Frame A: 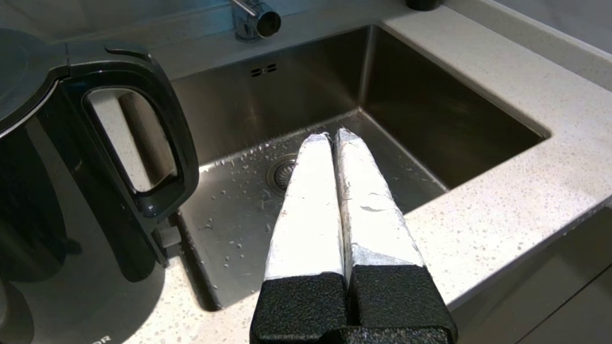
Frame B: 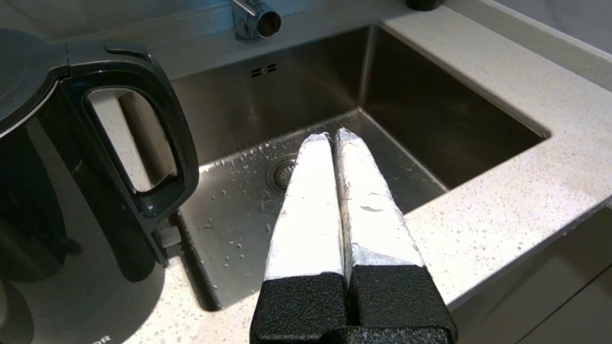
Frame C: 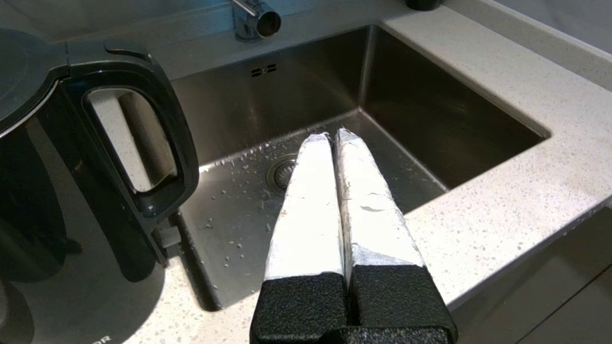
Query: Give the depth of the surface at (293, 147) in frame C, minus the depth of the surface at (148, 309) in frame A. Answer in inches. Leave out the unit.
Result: 18.4
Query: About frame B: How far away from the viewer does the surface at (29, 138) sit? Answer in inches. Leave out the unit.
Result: 7.6
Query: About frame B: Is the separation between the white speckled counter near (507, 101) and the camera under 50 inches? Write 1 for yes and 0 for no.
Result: 1
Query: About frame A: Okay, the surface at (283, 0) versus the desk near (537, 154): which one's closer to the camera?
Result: desk near (537, 154)
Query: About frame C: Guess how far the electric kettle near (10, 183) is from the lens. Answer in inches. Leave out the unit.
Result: 7.6
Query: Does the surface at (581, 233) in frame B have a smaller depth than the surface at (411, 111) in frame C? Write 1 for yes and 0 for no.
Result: 1
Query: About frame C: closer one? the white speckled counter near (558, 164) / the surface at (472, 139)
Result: white speckled counter near (558, 164)
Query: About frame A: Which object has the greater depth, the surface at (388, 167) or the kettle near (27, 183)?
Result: surface at (388, 167)
